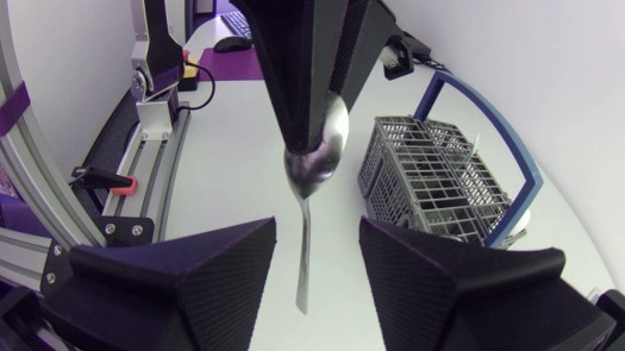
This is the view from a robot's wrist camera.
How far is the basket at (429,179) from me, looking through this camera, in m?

0.284 m

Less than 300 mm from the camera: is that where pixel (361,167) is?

no

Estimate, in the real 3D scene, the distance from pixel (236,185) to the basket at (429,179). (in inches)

10.7 in

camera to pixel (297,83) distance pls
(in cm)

9.5 cm

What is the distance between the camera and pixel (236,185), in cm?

39.8 cm

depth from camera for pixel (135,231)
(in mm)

261 mm

